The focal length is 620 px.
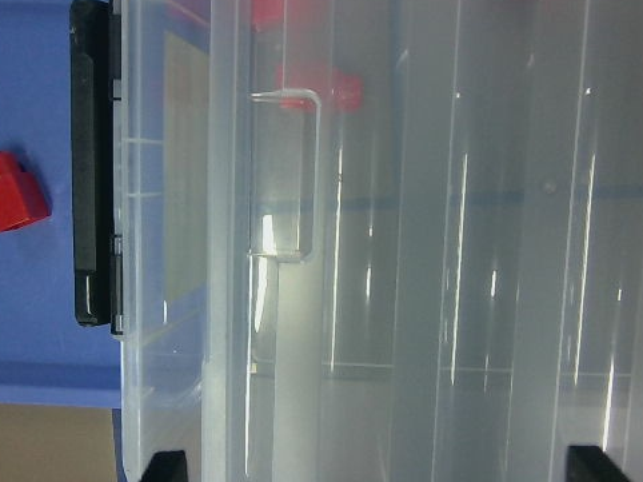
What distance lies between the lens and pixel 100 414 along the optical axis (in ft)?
1.643

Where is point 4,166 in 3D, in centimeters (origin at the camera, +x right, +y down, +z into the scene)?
(-23.5, -5.6, 46.0)

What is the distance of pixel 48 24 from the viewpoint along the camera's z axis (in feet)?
1.528

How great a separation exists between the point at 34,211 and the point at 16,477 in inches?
8.87

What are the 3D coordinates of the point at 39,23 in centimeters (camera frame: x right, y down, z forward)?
(-21.2, -16.4, 46.6)

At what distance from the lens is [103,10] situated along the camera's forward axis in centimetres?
29.6

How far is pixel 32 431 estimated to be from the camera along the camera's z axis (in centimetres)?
50.6

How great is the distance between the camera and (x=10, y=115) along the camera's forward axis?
477mm

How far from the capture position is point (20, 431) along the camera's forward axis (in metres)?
0.507

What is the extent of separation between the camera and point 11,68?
1.549 ft

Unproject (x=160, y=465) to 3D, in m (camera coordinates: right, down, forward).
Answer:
(-0.035, 0.049, 0.136)

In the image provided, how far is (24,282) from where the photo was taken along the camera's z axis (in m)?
0.492

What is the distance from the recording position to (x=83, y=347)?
49.5 cm
